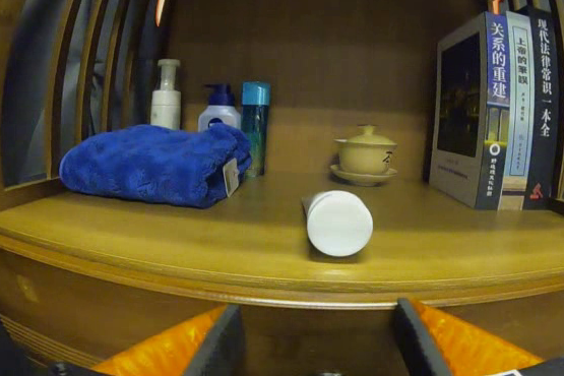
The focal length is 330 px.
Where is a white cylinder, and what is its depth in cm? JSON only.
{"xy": [338, 222], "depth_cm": 19.9}
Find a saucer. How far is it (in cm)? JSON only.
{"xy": [363, 180], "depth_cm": 46.9}
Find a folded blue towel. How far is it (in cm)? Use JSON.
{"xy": [153, 165], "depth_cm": 28.1}
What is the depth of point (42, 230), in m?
0.18
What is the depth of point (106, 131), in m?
0.38
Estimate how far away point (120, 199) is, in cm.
29.3
